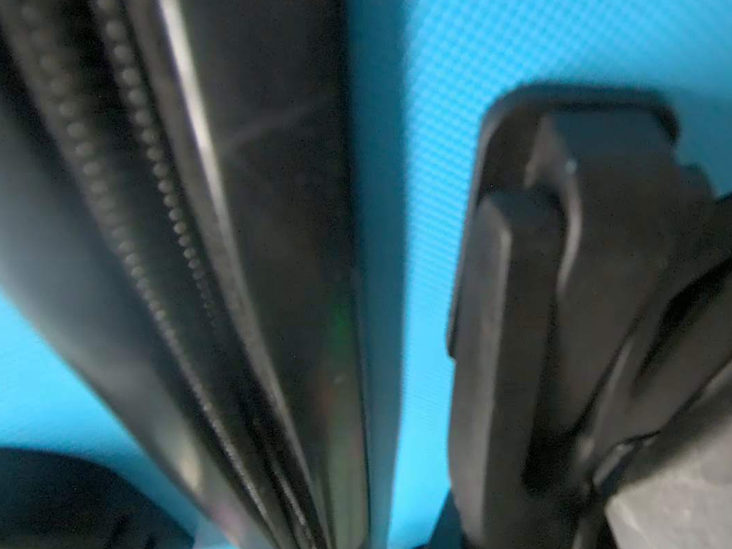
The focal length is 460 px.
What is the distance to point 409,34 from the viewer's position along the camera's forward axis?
0.047 metres

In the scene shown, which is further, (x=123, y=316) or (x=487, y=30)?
(x=123, y=316)

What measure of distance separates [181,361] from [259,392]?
11 mm

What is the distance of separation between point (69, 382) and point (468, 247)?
0.067 m

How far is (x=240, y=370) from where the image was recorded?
79mm

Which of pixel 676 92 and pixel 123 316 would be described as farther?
pixel 123 316

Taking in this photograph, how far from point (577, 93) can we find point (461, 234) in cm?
2.2

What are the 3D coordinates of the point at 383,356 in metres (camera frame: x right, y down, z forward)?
(0.004, 0.012, 0.078)

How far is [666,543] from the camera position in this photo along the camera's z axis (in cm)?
12.4

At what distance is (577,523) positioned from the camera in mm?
68

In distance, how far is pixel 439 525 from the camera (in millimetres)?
79

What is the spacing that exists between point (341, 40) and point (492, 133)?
1.8cm

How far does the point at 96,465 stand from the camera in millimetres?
105

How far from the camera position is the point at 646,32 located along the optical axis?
0.137ft

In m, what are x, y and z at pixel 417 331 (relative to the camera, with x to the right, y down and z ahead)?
(0.009, 0.008, 0.074)

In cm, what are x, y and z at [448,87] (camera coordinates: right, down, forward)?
(0.9, -1.9, 4.9)

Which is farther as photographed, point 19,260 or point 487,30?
point 19,260

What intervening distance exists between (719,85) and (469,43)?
29 millimetres

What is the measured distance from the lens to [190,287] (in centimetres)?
7.0

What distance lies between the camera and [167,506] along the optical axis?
4.53 inches
